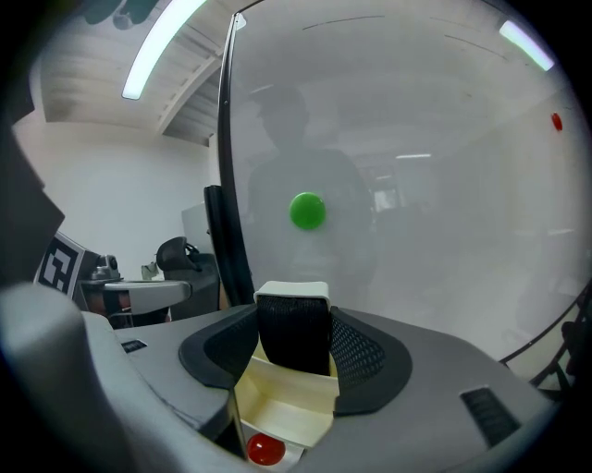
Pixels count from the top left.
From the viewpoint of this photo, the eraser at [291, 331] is 0.081 m away.
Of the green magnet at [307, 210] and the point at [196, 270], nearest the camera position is the green magnet at [307, 210].
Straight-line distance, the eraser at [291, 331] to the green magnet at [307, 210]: 0.097 m.
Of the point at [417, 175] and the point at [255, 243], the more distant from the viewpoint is the point at [255, 243].
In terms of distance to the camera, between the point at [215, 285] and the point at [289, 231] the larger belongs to the point at [215, 285].
